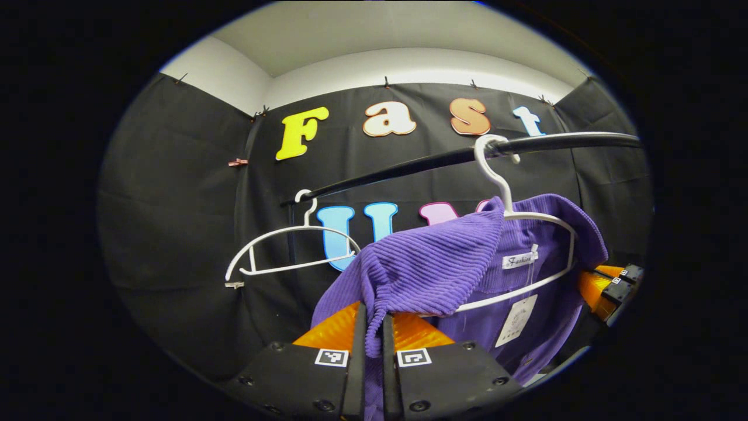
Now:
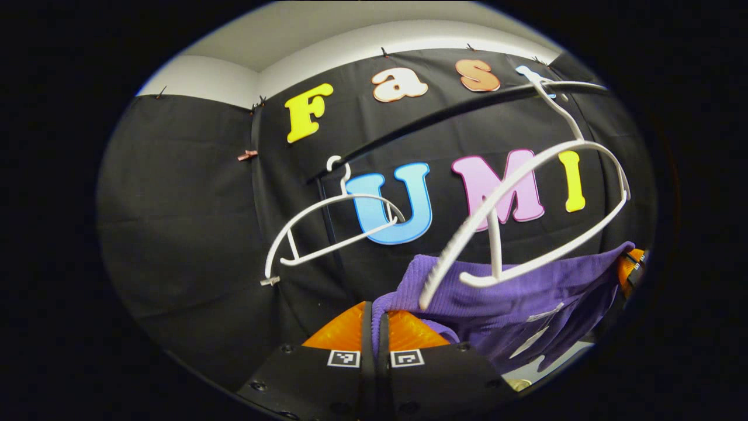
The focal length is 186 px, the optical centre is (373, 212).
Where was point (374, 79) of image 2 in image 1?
[368, 111]
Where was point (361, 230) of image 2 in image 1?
[324, 255]
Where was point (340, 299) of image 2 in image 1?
[294, 313]
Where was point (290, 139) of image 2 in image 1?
[278, 156]
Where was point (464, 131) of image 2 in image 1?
[439, 177]
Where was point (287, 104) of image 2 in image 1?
[285, 120]
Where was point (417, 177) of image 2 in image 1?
[385, 216]
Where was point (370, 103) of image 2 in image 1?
[357, 135]
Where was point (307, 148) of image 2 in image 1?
[291, 168]
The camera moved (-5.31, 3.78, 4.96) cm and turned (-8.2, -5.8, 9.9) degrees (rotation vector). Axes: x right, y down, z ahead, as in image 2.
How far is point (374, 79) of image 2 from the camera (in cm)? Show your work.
Same point in image 1: (368, 111)
Lens distortion: too large to triangulate
Depth by eye ~ 62.3 cm
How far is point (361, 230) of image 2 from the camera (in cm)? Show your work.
Same point in image 1: (324, 255)
Lens distortion: too large to triangulate
Depth by eye ~ 68.9 cm
